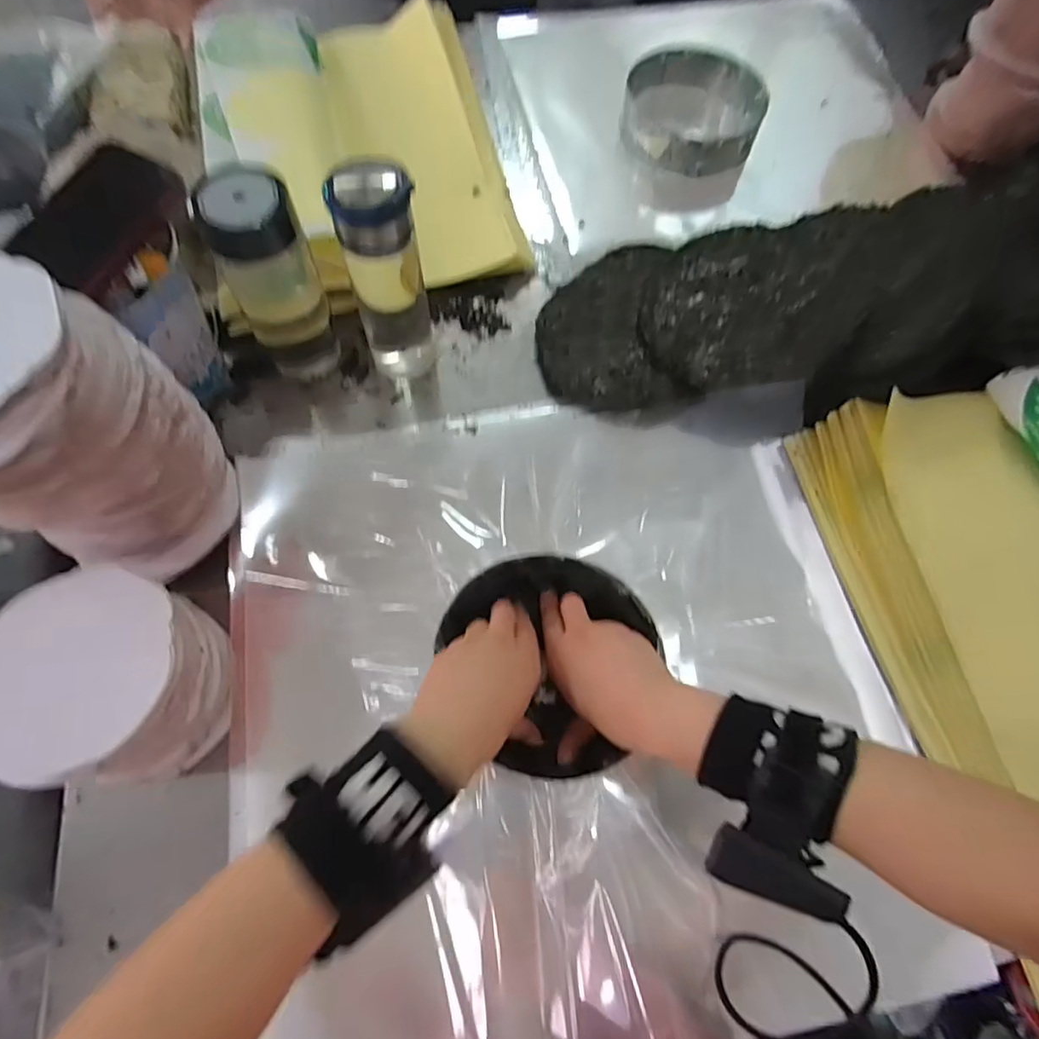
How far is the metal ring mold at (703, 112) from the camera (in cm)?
73.5
